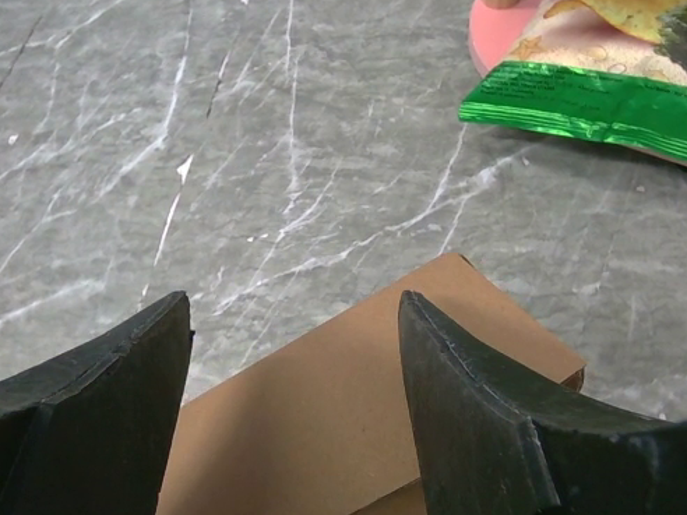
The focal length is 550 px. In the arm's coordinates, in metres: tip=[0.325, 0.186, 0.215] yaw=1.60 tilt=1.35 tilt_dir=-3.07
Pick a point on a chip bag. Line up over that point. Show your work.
Chip bag: pixel (629, 56)
Going straight down, the gripper lands at: (315, 339)
Offset right in the picture ~ 0.163 m
Offset up in the picture ~ 0.180 m
Picture right, in the arm's axes = (cos(yaw), sin(yaw)) = (cos(1.60), sin(1.60)) = (-0.029, 1.000)
Picture up, in the arm's axes = (-sin(yaw), cos(yaw)) = (-1.000, -0.029)
Move = offset right * picture right + offset up * picture up = 0.163 * (-0.029, 1.000) + 0.180 * (-1.000, -0.029) = (-0.185, 0.158) m
New position = tip + move = (0.325, 0.186) + (-0.185, 0.158) = (0.140, 0.344) m
Distance to move = sqrt((-0.185)**2 + 0.158**2) = 0.243 m
Lined up already (within 0.02 m)? 0.243 >= 0.02, so no
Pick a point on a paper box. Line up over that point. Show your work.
Paper box: pixel (293, 472)
Going straight down, the gripper lands at: (315, 339)
Offset right in the picture ~ -0.004 m
Offset up in the picture ~ -0.040 m
Picture right, in the arm's axes = (cos(yaw), sin(yaw)) = (cos(1.60), sin(1.60)) = (-0.029, 1.000)
Picture up, in the arm's axes = (-sin(yaw), cos(yaw)) = (-1.000, -0.029)
Move = offset right * picture right + offset up * picture up = -0.004 * (-0.029, 1.000) + (-0.040) * (-1.000, -0.029) = (0.040, -0.003) m
New position = tip + move = (0.325, 0.186) + (0.040, -0.003) = (0.365, 0.183) m
Distance to move = sqrt(0.040**2 + (-0.003)**2) = 0.040 m
Lined up already (within 0.02 m)? 0.040 >= 0.02, so no
